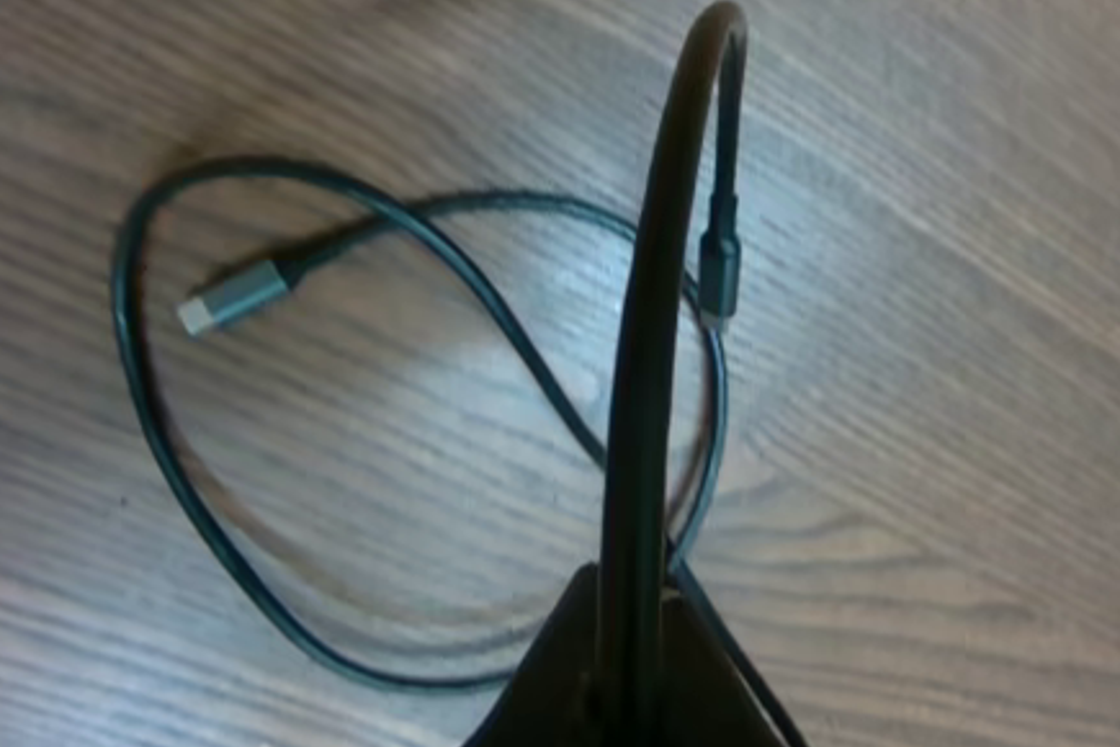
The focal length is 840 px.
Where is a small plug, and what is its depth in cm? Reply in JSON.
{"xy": [227, 300], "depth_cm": 21.8}
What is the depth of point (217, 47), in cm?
20.8
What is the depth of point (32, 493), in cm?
21.9
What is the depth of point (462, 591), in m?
0.25
